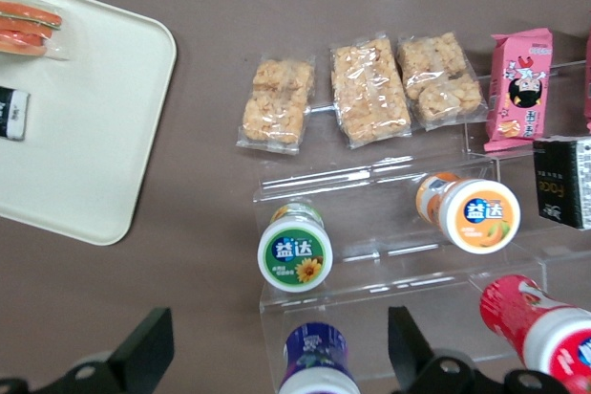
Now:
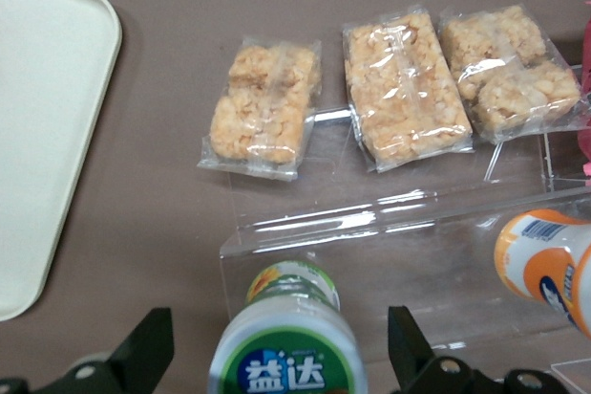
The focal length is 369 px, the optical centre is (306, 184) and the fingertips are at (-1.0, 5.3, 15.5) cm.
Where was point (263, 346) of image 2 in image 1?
[283, 236]
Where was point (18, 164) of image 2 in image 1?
[108, 142]
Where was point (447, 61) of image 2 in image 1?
[400, 73]
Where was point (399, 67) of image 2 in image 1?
[367, 78]
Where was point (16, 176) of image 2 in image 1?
[108, 150]
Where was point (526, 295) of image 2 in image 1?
[430, 222]
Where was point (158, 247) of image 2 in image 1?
[205, 197]
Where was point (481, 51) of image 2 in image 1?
[422, 66]
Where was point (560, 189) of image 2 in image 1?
[471, 159]
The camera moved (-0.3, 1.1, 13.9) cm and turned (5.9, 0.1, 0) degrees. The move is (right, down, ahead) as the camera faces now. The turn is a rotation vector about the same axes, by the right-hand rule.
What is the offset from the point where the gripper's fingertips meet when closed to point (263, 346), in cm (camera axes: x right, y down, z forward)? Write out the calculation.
Match in image 1: (283, 236)
Lens distortion: small
Corrected for the turn = (283, 236) rotated by (-5.9, -0.1, 0) degrees = (282, 275)
Disparity in y = 275 - 346 = -71 px
Pixels from centre = 275 - 184 = 91 px
Depth = (focal length × move down - pixels from centre × move ahead) / disparity = (369 × 1.1 - 91 × 13.9) / (-71) = (405.9 - 1264.9) / (-71) = -859 / (-71) = 12.1 cm
Right of the camera = (x - centre x) × depth / focal length = (263 - 306) × 12.1 / 369 = -1.4 cm
Down from the camera = (y - centre y) × depth / focal length = (346 - 184) × 12.1 / 369 = 5.3 cm
Offset = (right, down, depth) - fingertips = (-1.4, 5.3, 12.1) - (-1.0, 5.3, 15.5) = (-0.4, 0.0, -3.4) cm
Between the fingers? maybe
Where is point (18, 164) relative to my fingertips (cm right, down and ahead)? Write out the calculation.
Match in image 1: (108, 142)
Lens distortion: small
Corrected for the turn = (108, 142) rotated by (-5.9, -0.1, 0) degrees = (108, 180)
Disparity in x = 108 - 18 = 90 px
Pixels from centre = 108 - 306 = -198 px
Depth = (focal length × move right - pixels from centre × move ahead) / disparity = (369 × (-0.3) - (-198) × 13.9) / 90 = (-110.7 - (-2752.2)) / 90 = 2641.5 / 90 = 29.4 cm
Right of the camera ≈ -23.3 cm
Down from the camera ≈ -1.5 cm
Offset = (right, down, depth) - fingertips = (-23.3, -1.5, 29.4) - (-1.0, 5.3, 15.5) = (-22.3, -6.8, 13.9) cm
Between the fingers? no
